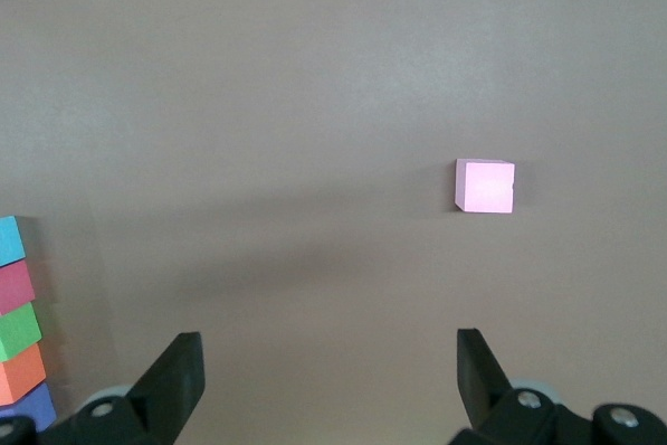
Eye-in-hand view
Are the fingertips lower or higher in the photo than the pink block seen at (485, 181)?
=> lower
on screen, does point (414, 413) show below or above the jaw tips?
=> below
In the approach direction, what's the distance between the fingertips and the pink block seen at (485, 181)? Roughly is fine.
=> 37 centimetres
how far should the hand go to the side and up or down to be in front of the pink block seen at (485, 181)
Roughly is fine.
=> right by 17 centimetres and up by 1 centimetre
